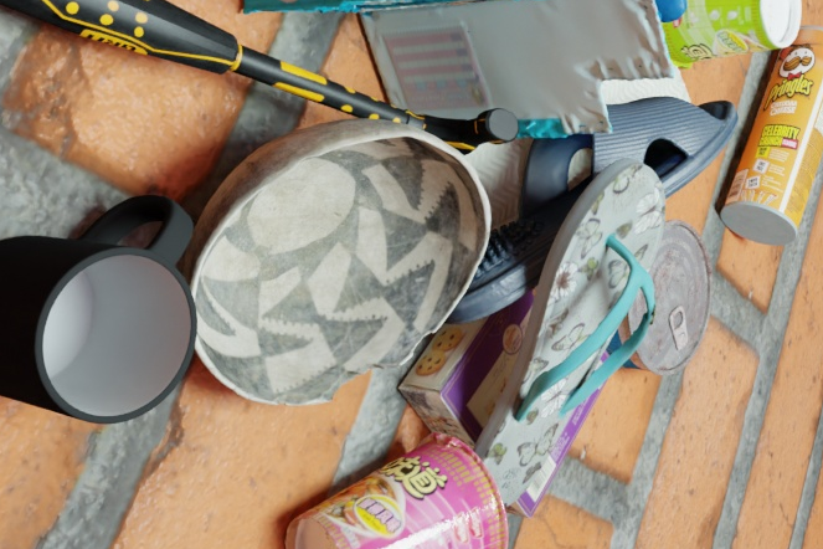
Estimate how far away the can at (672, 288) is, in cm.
96.3
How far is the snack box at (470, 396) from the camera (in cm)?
82.7
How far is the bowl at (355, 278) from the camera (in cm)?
64.1
